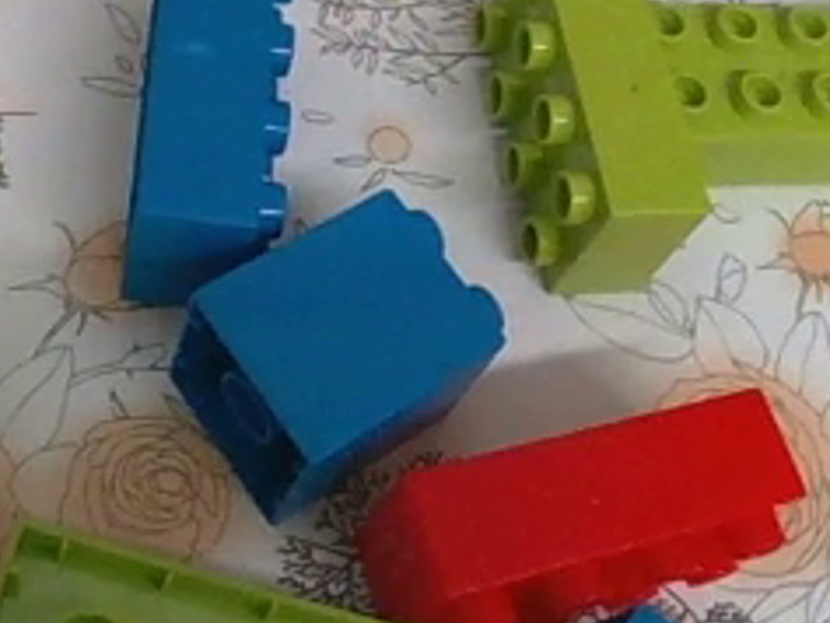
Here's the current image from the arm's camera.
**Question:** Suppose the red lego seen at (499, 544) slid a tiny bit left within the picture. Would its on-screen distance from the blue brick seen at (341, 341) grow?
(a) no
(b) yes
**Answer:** a

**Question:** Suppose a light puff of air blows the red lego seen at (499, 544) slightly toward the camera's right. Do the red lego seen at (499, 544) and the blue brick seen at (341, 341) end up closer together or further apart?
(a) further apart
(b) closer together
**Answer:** a

